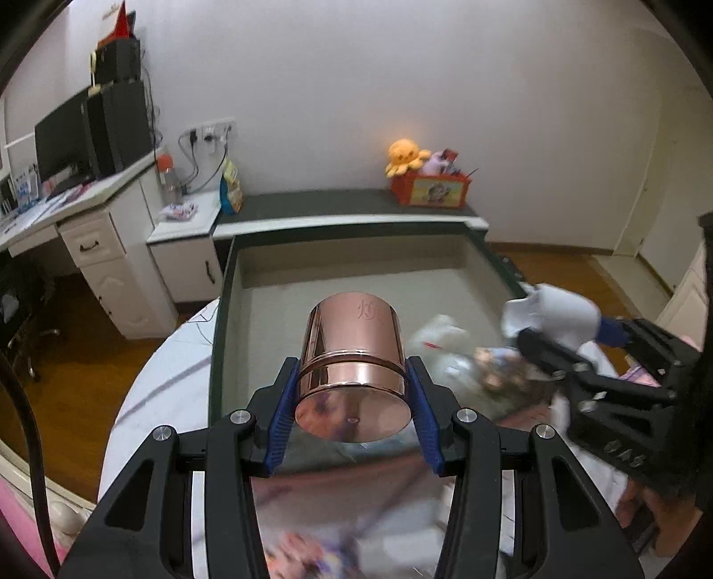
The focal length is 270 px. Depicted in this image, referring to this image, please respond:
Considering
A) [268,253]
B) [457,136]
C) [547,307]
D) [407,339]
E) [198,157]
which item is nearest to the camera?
[547,307]

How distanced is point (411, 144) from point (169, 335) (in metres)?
1.333

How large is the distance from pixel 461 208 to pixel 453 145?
13.27 inches

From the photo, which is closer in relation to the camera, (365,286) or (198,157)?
(365,286)

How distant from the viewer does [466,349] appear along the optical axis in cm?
19.1

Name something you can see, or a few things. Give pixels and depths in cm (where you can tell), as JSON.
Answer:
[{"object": "shiny copper-coloured tin", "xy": [354, 360], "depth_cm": 9.0}, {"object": "large grey box", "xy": [338, 276], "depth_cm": 30.6}, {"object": "white desk", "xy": [85, 214]}]

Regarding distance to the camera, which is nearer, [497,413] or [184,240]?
[497,413]

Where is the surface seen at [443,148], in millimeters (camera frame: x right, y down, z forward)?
(463, -719, 1173)

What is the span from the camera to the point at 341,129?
1.056 metres

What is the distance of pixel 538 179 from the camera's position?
4.367 feet

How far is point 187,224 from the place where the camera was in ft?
2.999

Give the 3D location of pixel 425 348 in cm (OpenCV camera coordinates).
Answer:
(5.5, 4.0, 19.0)

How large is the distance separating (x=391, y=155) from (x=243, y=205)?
2.236 ft

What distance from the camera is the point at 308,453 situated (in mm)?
131

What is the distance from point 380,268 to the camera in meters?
0.316

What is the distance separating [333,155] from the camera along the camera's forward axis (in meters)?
1.138

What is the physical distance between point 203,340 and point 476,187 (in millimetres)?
1537

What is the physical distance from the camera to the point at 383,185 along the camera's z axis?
4.192 ft
